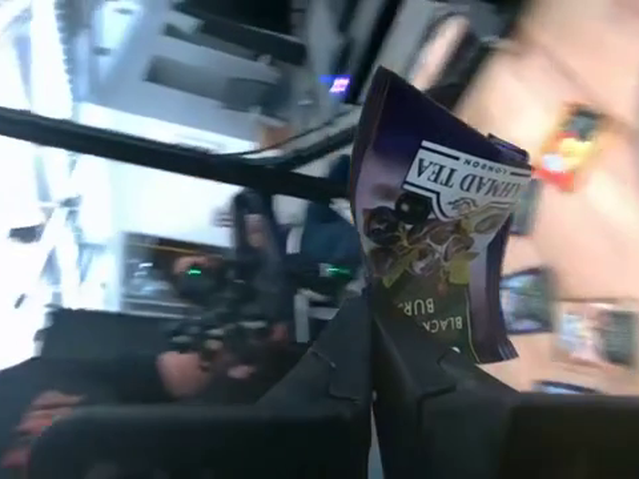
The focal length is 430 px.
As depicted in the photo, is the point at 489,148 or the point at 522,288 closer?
the point at 489,148

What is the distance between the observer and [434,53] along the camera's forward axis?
0.71m

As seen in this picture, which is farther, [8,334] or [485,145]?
[8,334]

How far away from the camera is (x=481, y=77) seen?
23.03 inches

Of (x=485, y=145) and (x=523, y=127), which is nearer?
(x=485, y=145)

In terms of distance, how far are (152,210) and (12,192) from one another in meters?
1.20

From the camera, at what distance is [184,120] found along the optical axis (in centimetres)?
487.5

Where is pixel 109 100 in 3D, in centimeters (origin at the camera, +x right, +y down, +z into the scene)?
(-222.8, -148.0, 460.0)

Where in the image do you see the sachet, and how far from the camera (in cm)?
(437, 228), 11.7 cm

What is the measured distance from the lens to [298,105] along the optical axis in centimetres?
493.9

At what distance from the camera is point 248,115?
16.377ft

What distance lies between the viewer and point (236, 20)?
15.301ft

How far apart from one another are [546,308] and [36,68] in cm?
466.3

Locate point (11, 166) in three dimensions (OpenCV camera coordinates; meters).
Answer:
(-2.493, -0.587, 3.495)

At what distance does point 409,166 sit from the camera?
0.357 feet

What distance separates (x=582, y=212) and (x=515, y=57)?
23.4 centimetres

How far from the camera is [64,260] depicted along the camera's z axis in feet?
13.26

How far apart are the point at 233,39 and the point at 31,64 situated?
1.94 meters
